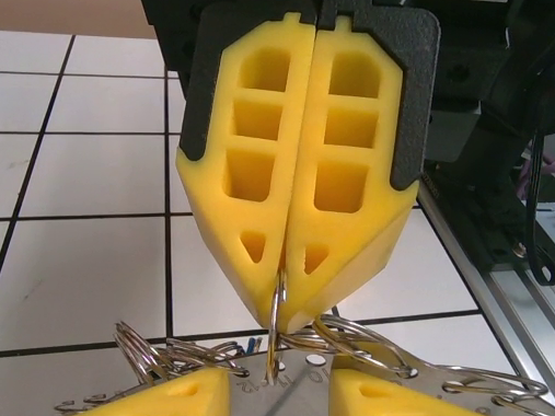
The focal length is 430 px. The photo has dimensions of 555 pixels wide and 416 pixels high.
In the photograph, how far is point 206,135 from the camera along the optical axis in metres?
0.092

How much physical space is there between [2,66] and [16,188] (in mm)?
190

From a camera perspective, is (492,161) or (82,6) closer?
(492,161)

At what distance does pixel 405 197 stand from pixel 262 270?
32 millimetres

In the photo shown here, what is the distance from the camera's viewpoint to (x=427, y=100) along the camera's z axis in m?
0.090

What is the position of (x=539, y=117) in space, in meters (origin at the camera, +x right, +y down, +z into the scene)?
(0.169, -0.058, 0.282)

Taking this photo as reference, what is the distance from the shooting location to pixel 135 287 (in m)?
0.259

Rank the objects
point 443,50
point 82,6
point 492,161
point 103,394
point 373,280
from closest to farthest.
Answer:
1. point 443,50
2. point 103,394
3. point 373,280
4. point 492,161
5. point 82,6

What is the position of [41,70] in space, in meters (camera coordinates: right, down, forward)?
(-0.232, -0.134, 0.427)

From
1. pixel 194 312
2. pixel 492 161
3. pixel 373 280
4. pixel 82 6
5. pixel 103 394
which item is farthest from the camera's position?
pixel 82 6

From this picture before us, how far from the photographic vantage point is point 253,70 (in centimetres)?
9.8

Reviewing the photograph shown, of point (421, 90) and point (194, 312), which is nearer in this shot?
point (421, 90)

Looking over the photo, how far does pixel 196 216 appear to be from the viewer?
0.095 meters

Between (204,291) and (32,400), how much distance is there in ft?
0.344

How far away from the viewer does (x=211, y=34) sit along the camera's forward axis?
0.097 m

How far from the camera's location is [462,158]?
1.131 ft

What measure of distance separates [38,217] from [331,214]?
266 millimetres

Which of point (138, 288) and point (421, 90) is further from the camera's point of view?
point (138, 288)

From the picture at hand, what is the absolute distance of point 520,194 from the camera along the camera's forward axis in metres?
0.367

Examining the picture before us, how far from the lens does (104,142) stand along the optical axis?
1.173 feet

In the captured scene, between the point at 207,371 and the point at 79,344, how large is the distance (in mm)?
174

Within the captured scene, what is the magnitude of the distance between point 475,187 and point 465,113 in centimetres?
24.0

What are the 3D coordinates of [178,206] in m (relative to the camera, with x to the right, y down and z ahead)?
(-0.072, -0.001, 0.316)
